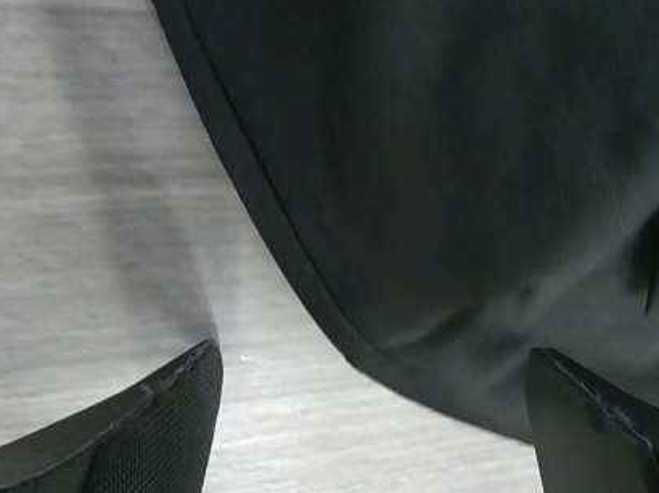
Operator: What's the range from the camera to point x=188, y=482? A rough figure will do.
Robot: 133 mm
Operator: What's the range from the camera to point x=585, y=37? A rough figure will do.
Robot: 120 mm
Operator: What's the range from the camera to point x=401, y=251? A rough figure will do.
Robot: 142 mm
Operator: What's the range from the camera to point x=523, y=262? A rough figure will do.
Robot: 139 mm
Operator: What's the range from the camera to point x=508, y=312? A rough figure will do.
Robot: 159 mm
